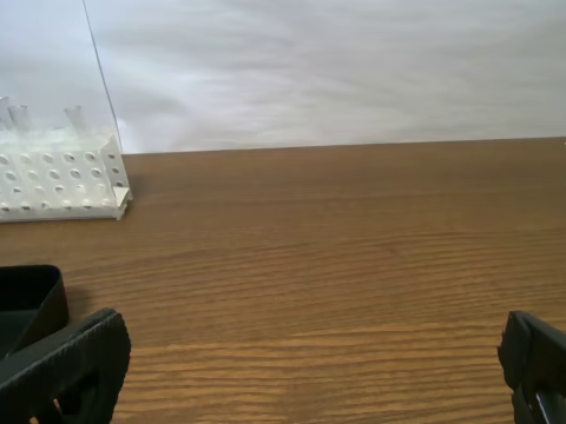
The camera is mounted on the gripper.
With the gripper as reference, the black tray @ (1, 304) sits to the left.
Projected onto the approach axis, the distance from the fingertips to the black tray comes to 143 millimeters.
